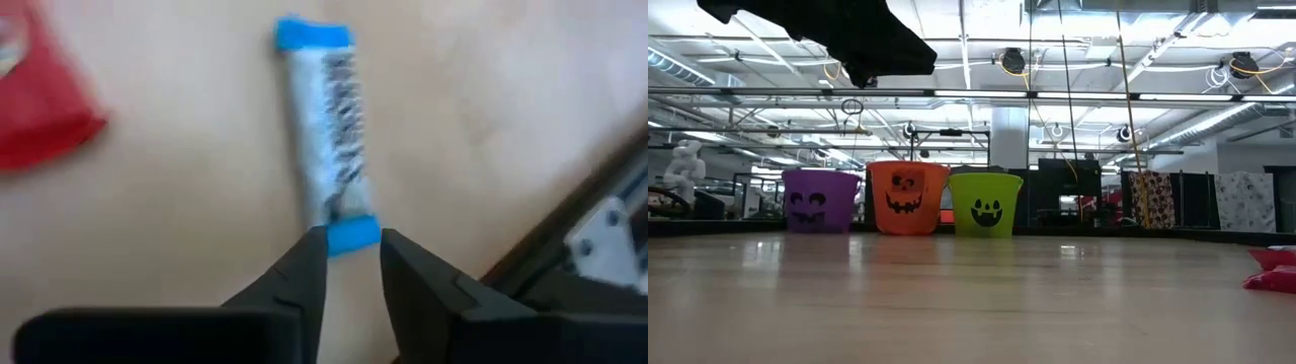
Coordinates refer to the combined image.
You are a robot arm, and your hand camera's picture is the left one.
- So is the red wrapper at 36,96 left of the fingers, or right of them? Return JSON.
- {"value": "left"}
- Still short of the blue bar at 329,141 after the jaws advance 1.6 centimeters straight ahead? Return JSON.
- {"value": true}
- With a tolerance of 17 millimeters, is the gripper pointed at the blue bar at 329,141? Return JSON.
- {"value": false}
